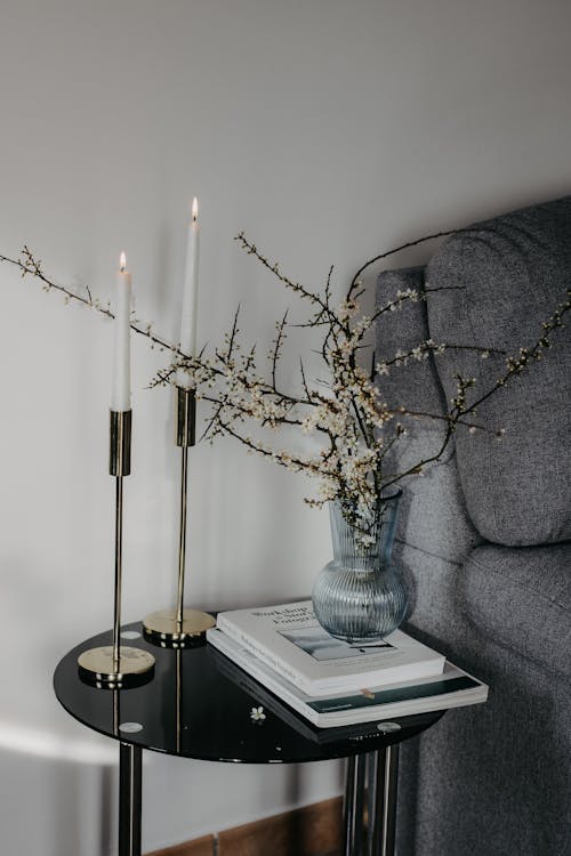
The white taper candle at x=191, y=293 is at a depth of 1.6 m.
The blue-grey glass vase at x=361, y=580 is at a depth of 1.6 m.
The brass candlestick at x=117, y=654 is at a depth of 1.6 m.
